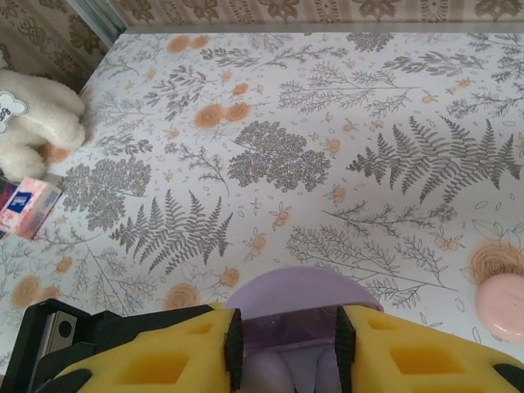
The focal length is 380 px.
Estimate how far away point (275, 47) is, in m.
0.519
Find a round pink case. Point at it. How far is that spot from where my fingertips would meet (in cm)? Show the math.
Where the fingertips would meet: at (290, 325), depth ~ 9.3 cm
Round pink case: at (514, 307), depth ~ 26.9 cm
Forward = object depth - fingertip depth = 26.9 - 9.3 = 17.6 cm
Right of the fingertips ~ 16.4 cm
Down from the fingertips ~ 5.6 cm
Total distance = sqrt(forward**2 + right**2 + down**2) = sqrt(17.6**2 + 16.4**2 + 5.6**2) = 24.7 cm
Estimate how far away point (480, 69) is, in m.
0.401
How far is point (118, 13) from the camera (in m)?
0.691
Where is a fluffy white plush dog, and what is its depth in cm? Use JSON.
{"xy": [13, 115], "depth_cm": 48.5}
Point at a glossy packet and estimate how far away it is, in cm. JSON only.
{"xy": [18, 209], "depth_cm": 47.5}
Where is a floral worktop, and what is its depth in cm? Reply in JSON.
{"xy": [360, 124], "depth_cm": 41.3}
